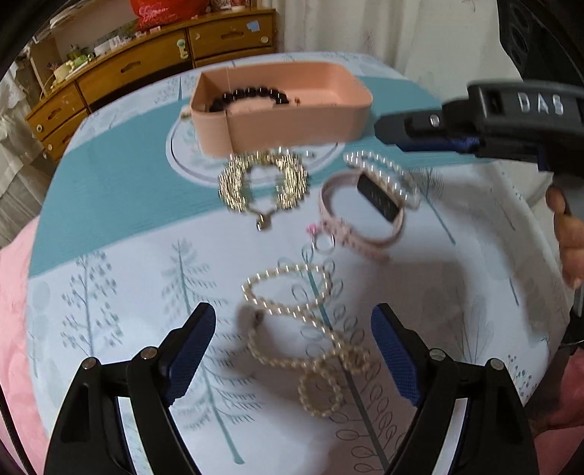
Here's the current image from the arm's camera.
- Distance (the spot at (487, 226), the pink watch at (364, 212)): 0.146 m
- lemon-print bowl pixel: Lemon-print bowl not found
